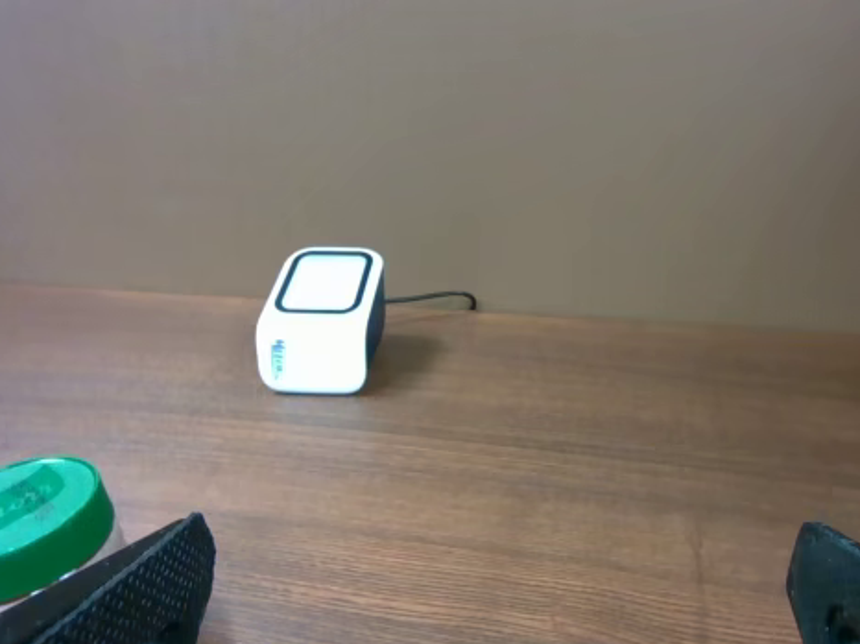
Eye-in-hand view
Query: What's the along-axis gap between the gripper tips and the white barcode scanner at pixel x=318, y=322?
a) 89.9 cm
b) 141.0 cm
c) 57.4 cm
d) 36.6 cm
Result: d) 36.6 cm
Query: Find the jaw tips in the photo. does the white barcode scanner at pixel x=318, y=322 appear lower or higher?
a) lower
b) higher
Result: b) higher
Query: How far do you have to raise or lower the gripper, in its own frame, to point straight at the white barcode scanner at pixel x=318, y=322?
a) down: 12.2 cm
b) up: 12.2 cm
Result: a) down: 12.2 cm
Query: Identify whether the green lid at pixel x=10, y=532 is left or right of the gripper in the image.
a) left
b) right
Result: a) left
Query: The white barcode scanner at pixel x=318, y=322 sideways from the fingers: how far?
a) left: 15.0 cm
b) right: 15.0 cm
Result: a) left: 15.0 cm
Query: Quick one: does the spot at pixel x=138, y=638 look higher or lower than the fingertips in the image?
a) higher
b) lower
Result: b) lower
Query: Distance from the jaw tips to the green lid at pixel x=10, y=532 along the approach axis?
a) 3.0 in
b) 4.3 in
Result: b) 4.3 in
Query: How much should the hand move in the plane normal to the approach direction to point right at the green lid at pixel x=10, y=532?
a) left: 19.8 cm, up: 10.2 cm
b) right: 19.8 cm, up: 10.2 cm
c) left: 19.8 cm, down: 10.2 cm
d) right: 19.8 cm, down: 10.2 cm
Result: c) left: 19.8 cm, down: 10.2 cm
